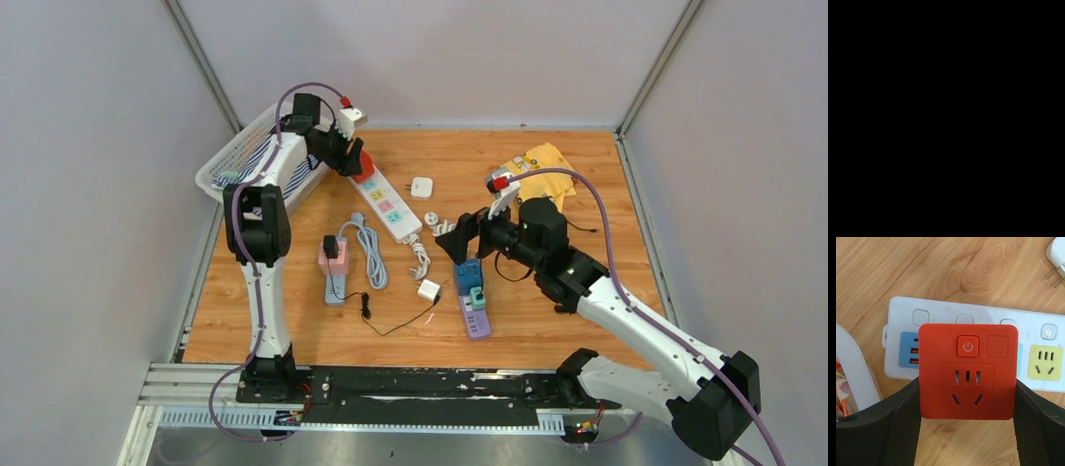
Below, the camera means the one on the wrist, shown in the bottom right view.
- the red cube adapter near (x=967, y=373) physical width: 6 centimeters
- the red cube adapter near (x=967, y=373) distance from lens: 12 centimeters
